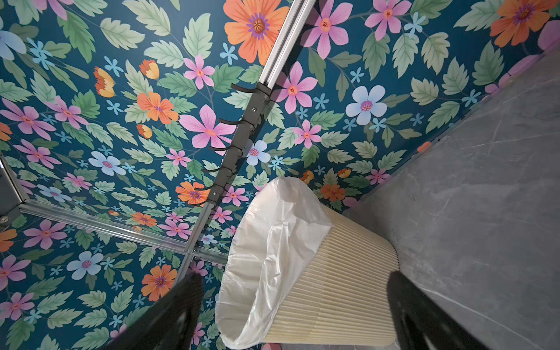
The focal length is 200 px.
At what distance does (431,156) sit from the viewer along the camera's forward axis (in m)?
0.45

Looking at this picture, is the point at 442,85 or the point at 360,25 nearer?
the point at 360,25

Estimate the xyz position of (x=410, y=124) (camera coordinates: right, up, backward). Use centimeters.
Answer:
(28.0, 10.0, -45.3)

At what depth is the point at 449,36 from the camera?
346 millimetres

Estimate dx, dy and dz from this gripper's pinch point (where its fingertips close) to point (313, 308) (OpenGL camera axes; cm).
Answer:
(3.5, -13.7, -19.0)

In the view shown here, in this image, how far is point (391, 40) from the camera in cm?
35.6

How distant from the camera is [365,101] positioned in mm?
429

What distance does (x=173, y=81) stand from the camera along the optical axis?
413 mm

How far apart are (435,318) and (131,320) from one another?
950 millimetres

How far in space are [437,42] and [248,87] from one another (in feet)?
1.18

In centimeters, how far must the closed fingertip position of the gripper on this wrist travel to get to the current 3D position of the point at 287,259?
18.3

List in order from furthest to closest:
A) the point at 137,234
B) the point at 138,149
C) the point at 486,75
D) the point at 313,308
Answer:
the point at 137,234
the point at 138,149
the point at 486,75
the point at 313,308

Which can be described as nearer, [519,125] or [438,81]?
[519,125]

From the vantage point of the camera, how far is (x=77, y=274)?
674 millimetres

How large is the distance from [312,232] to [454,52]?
40.0 cm

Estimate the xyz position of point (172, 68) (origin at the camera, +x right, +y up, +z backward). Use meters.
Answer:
(-0.238, 0.193, -0.398)

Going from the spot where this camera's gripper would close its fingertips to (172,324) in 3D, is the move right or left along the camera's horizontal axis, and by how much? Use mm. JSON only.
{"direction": "left", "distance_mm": 46}

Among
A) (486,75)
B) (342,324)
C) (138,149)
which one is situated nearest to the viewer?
(342,324)

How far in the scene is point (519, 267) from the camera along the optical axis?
0.888ft

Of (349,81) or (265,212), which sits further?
(265,212)

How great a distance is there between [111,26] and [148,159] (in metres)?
0.31

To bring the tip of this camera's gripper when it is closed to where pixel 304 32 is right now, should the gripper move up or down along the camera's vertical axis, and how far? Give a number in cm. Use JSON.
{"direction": "up", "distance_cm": 28.2}

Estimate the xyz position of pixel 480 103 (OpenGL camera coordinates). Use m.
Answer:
(0.400, 0.132, -0.410)

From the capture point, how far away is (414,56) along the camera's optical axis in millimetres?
369

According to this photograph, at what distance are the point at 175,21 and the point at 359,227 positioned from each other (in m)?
0.50

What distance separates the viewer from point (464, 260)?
0.33 m

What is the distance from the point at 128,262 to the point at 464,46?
1156 mm
